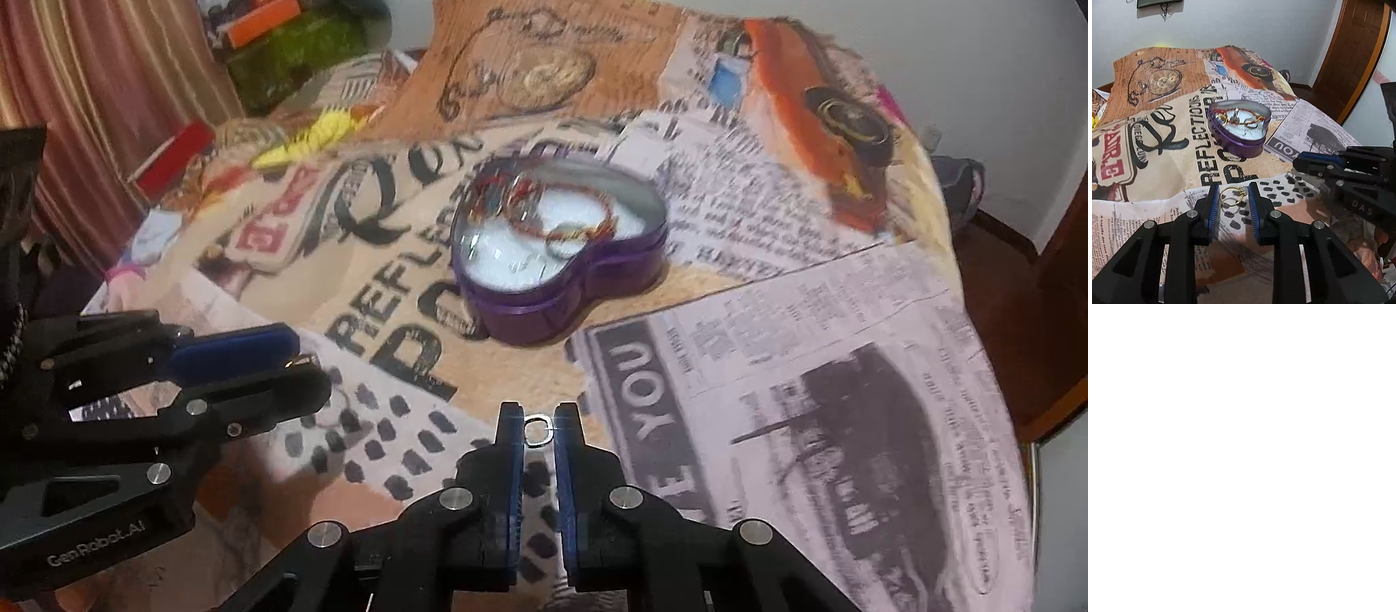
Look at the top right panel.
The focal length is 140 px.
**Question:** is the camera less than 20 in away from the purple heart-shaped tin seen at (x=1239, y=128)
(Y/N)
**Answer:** Y.

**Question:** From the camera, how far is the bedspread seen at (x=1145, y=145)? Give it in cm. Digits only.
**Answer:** 18.8

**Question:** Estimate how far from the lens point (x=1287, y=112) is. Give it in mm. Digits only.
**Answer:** 300

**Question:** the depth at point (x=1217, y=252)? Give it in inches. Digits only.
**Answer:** 4.1

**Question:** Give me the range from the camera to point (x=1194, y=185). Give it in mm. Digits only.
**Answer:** 147

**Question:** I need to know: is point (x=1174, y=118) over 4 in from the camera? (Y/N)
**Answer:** Y.

